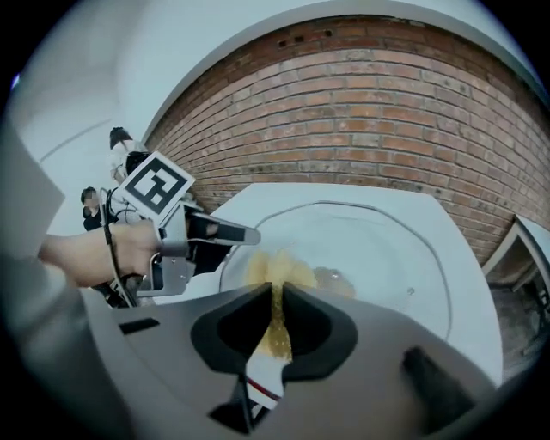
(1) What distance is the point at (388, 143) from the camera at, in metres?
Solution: About 0.387 m
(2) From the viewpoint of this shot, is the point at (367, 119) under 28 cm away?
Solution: No
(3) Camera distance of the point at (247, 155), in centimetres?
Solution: About 73.6 cm
